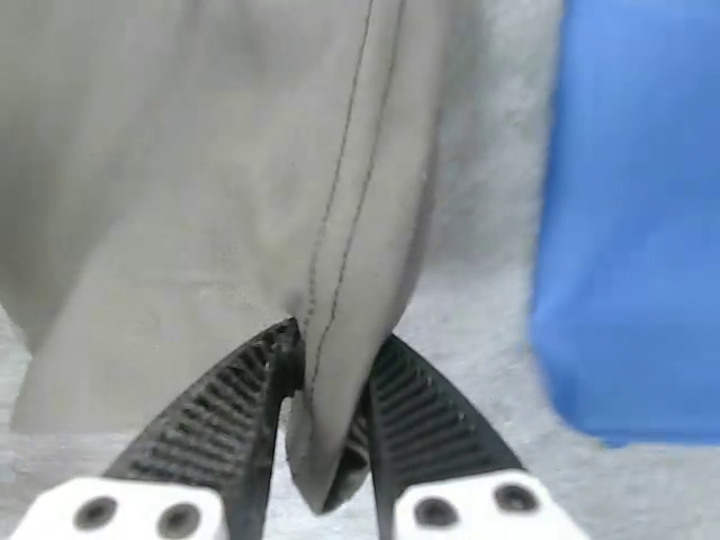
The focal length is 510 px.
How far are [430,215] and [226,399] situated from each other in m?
0.10

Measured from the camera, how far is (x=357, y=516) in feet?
0.76

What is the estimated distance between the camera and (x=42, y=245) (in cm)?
18.5

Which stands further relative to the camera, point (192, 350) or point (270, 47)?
point (192, 350)

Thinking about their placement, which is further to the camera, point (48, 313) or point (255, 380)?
point (48, 313)

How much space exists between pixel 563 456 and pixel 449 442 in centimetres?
15.3

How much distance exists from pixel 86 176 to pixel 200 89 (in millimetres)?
50

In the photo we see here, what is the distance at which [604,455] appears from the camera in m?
0.21

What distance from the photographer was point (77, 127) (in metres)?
0.17

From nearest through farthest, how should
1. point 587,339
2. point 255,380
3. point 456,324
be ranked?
point 255,380, point 587,339, point 456,324

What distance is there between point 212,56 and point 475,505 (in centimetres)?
14.5

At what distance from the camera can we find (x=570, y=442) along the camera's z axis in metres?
0.21

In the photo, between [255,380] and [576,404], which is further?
[576,404]

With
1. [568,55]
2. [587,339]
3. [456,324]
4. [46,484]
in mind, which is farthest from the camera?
[46,484]

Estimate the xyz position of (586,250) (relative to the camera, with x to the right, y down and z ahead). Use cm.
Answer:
(7.7, -0.4, 17.0)

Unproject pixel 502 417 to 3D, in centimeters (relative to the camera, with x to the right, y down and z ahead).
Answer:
(6.1, 6.3, 21.0)

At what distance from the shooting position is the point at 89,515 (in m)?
0.07

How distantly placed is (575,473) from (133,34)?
0.24 meters

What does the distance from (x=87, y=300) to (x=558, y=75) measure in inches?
7.03

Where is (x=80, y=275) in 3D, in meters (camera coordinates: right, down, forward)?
(-0.100, 0.004, 0.187)

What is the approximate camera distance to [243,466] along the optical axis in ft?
0.28

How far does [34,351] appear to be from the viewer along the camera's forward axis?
0.664 feet

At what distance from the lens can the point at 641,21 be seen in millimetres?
144
